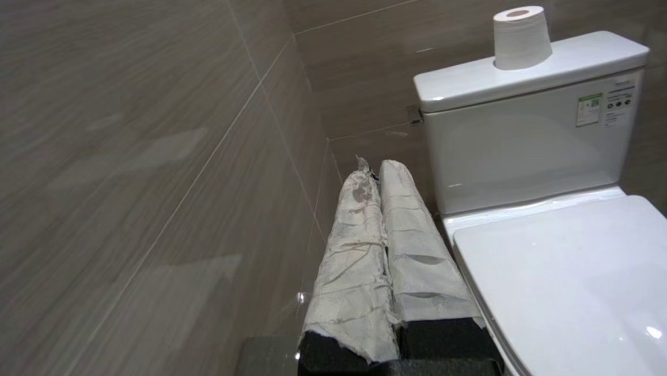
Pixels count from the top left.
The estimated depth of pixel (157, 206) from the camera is 12.8 inches.
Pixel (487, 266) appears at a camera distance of 28.5 inches.
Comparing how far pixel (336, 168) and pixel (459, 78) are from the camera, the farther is pixel (336, 168).
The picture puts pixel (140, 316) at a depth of 11.0 inches.
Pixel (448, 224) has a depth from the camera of 34.8 inches.
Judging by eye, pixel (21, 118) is 8.7 inches from the camera.
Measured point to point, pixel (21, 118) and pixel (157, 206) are 4.8 inches apart.
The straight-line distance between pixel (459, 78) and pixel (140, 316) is 28.8 inches.
